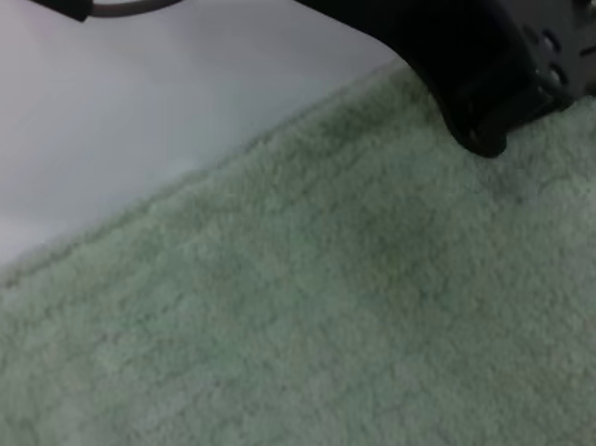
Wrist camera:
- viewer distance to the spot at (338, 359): 0.228 metres
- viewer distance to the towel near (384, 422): 0.220 metres
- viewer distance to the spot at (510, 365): 0.224 metres
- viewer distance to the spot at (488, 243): 0.240 metres
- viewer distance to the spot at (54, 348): 0.235 metres
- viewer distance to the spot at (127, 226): 0.250 metres
